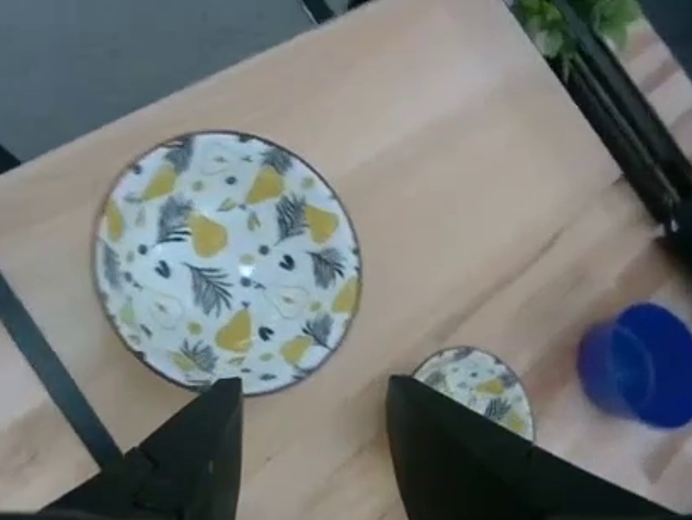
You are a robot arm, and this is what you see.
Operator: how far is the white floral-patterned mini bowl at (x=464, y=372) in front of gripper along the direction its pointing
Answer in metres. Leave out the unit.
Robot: 0.315
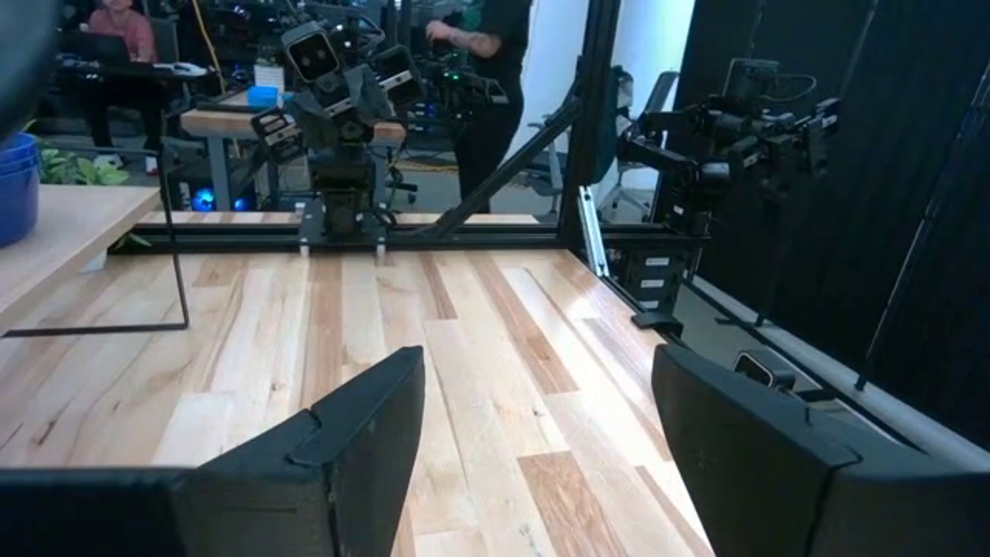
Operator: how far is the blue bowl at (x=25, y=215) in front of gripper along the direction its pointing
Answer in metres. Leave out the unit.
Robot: 0.232
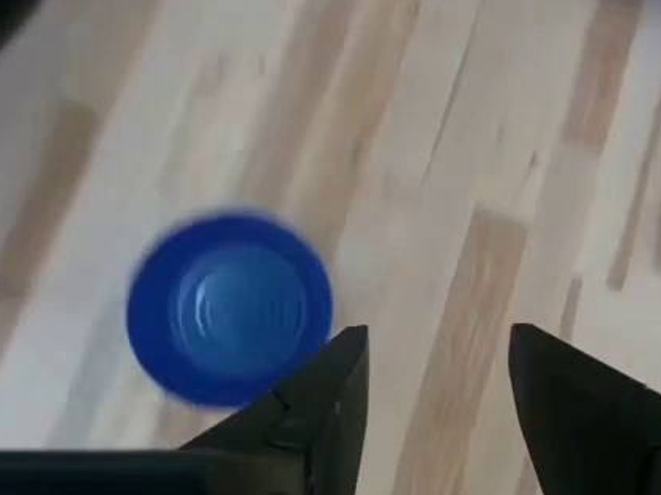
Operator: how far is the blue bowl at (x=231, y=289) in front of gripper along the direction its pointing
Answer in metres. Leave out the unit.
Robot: 0.226
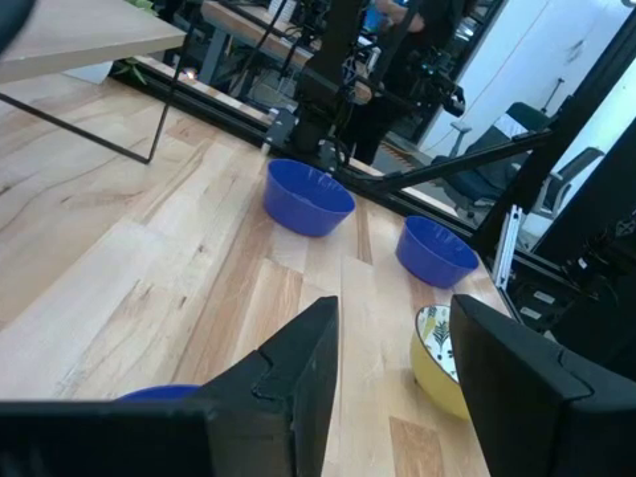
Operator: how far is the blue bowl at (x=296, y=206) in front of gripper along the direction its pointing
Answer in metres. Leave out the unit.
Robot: 0.381
